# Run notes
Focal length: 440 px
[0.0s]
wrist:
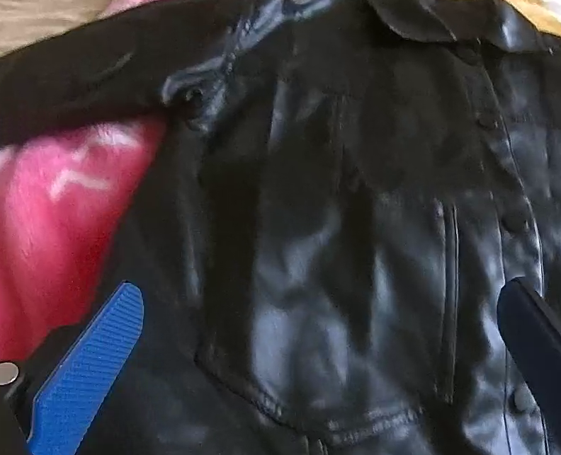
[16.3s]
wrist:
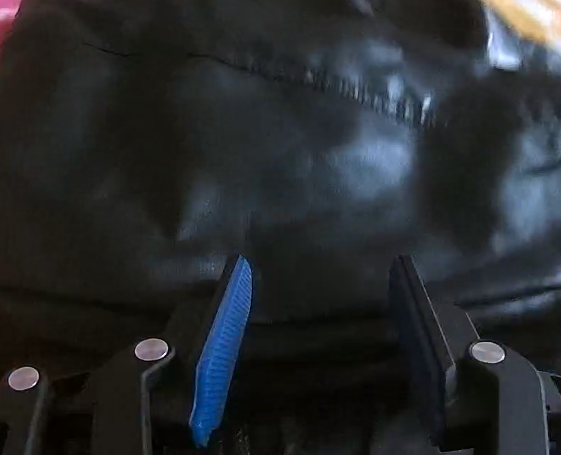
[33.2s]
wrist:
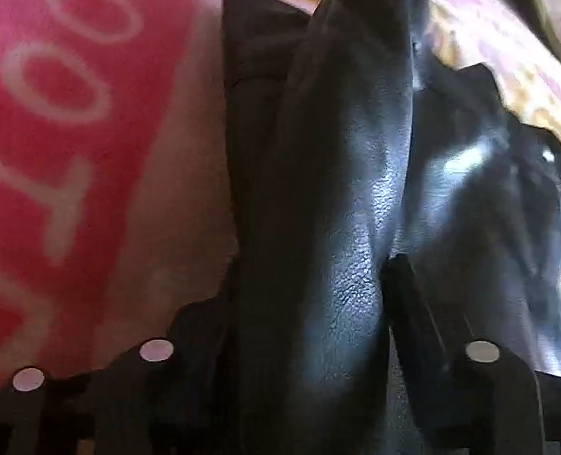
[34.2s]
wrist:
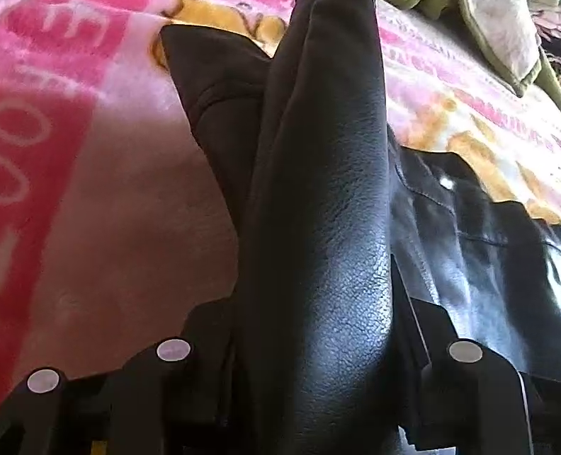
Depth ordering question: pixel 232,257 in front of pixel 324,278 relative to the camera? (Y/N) N
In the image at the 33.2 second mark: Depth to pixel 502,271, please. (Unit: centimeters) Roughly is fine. It's 17 centimeters away.
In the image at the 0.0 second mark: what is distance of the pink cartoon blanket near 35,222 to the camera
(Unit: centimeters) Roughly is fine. Looks like 24 centimeters.
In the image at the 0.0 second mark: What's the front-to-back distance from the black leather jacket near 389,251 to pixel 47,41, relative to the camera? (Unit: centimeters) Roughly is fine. Pixel 47,41 is 12 centimeters farther back.
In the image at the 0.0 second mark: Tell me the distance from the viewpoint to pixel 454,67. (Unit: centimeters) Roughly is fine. Approximately 35 centimeters.
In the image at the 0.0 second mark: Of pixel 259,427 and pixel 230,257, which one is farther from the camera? The more distant is pixel 230,257.
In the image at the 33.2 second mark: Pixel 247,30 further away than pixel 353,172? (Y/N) Y
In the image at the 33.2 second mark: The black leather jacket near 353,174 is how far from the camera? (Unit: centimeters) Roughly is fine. Approximately 11 centimeters.
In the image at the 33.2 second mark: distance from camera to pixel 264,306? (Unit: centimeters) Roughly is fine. It's 9 centimeters away.
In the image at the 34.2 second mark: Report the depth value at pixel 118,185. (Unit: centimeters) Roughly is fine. It's roughly 22 centimeters from the lens.
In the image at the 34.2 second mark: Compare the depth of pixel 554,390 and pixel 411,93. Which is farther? pixel 411,93
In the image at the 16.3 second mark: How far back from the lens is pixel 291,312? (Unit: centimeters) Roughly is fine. Maybe 13 centimeters.
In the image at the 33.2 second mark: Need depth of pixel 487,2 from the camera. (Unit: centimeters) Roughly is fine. About 52 centimeters.
